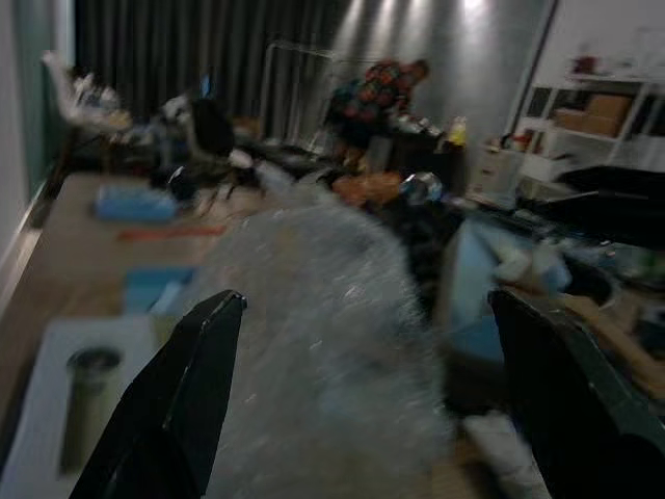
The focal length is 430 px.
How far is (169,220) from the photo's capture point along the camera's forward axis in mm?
581

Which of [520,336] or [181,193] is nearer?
[520,336]

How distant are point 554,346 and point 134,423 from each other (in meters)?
0.074

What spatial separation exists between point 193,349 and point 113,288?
37.2cm

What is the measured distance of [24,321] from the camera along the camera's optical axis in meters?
0.330

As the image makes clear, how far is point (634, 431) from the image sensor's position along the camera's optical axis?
6.1cm

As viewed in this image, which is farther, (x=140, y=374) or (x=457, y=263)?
(x=457, y=263)

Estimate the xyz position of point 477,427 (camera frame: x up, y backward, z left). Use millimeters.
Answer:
(-112, -262, -84)

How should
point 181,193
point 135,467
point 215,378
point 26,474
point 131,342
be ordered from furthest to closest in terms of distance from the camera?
point 181,193
point 131,342
point 26,474
point 215,378
point 135,467

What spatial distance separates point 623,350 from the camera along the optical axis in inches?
14.74

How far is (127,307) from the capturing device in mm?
362

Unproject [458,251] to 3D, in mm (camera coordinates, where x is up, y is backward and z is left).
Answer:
(-4, -363, -100)

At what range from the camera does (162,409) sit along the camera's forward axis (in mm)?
66

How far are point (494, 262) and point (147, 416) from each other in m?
0.351

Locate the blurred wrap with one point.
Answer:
(321, 332)

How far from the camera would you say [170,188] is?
1.959 feet

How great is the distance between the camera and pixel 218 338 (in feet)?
0.299

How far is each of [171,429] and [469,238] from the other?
1.116 ft
